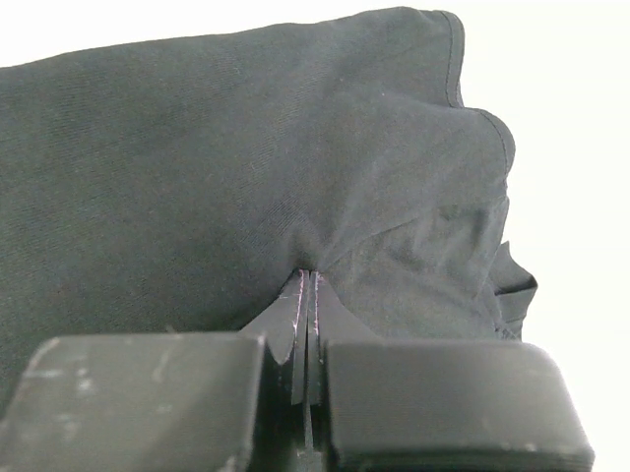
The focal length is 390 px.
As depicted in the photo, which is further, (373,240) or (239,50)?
(373,240)

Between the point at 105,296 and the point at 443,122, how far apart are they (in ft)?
0.52

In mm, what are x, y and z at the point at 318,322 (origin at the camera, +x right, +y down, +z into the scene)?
(0, 21, 96)

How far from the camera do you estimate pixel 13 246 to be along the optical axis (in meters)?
0.11

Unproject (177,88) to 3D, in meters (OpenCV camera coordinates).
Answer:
(-0.051, -0.053, 0.140)

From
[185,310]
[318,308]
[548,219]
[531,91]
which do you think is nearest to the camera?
[318,308]

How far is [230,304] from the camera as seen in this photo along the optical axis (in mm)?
141

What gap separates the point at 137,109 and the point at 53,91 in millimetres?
24

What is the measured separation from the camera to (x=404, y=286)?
0.18 metres

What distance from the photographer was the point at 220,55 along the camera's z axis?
0.15m

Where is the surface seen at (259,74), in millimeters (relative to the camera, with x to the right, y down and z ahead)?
(-22, -63, 150)

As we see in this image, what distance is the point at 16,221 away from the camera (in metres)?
0.11

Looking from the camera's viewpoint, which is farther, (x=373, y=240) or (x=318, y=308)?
(x=373, y=240)

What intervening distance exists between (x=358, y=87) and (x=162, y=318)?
12.2 centimetres

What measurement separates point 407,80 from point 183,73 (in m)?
0.10

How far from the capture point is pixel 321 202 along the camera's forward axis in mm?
156

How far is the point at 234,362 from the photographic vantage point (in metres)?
0.04

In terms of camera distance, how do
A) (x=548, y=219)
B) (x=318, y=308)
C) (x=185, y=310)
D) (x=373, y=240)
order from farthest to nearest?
(x=548, y=219), (x=373, y=240), (x=185, y=310), (x=318, y=308)

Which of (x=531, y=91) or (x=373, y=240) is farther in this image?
(x=531, y=91)

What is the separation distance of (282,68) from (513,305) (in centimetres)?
20.2

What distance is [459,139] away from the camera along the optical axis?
18.5 cm

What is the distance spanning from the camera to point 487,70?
0.23m

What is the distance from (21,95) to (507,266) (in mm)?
260
